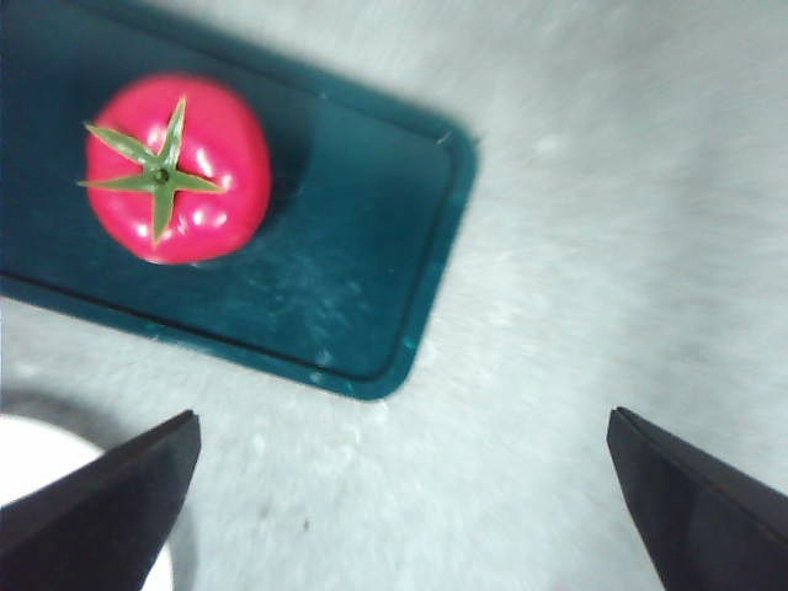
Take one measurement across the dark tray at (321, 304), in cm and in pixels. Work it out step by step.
Physical size ≈ 16.2 cm
Opposite edges: (165, 339), (251, 47)
Size in the image = √((251 - 165)² + (339 - 47)²) = 304 px
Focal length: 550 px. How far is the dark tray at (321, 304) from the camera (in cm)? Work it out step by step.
Depth = focal length × physical size / size in the image = 550 × 16.2 / 304 = 29.3 cm
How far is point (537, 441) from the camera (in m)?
0.334
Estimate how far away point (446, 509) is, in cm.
32.8
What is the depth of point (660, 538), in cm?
10.2
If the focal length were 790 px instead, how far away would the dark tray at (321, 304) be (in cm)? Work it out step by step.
Depth = focal length × physical size / size in the image = 790 × 16.2 / 304 = 42.1 cm
